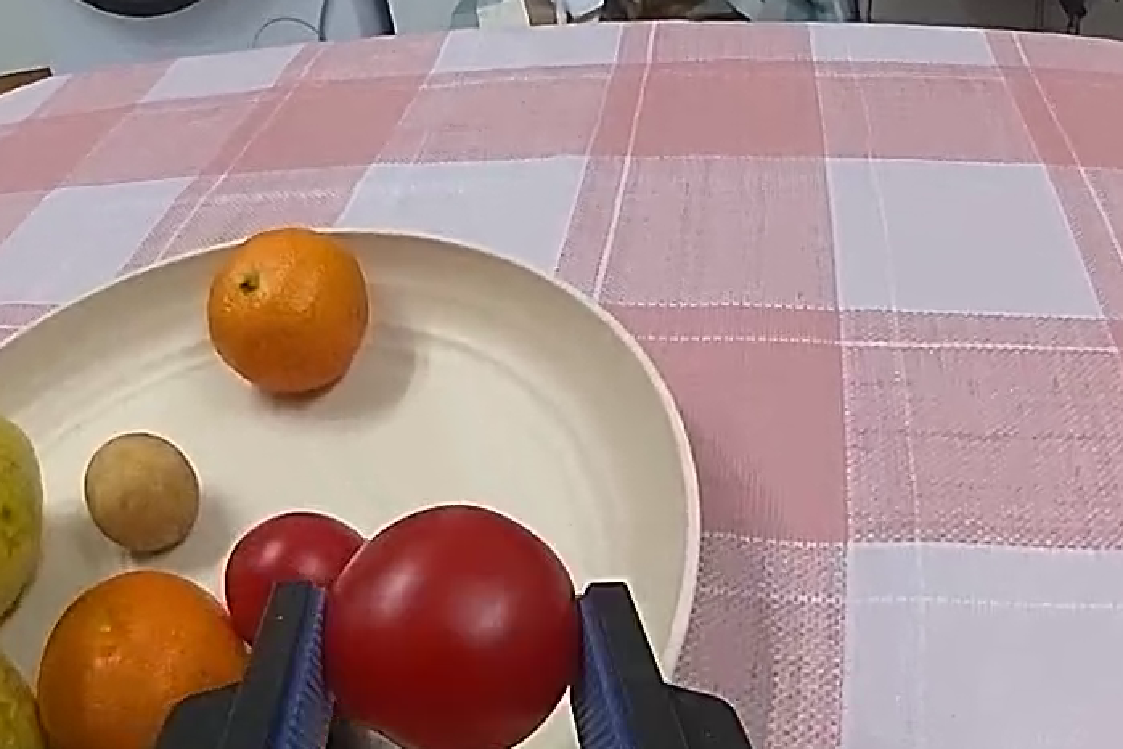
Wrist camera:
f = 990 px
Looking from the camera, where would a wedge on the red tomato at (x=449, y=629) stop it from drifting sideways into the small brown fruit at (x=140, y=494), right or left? Left
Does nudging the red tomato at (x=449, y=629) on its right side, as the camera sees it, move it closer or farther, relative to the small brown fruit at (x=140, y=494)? Closer
